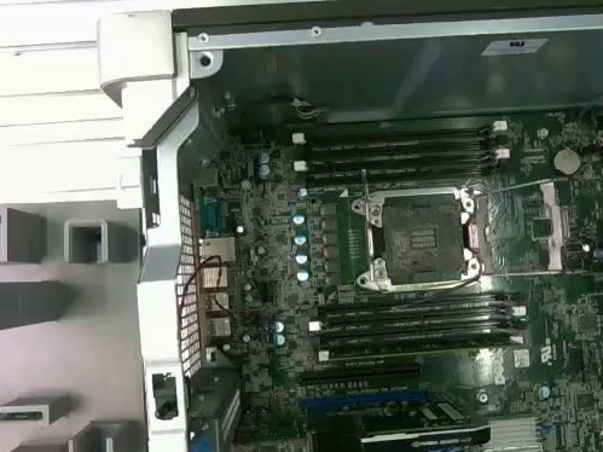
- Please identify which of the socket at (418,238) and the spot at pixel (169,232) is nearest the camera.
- Going with the spot at pixel (169,232).
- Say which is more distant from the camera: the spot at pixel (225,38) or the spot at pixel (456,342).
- The spot at pixel (456,342) sits farther back.
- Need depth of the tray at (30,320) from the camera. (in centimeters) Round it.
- 33 centimeters.
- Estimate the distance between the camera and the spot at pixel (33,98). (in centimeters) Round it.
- It's 38 centimeters away.
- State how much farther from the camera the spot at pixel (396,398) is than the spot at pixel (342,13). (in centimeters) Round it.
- I'd say 12 centimeters.
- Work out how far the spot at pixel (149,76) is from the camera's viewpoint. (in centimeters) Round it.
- Somewhere near 21 centimeters.
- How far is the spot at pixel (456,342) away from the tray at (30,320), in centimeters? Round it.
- They're about 30 centimeters apart.
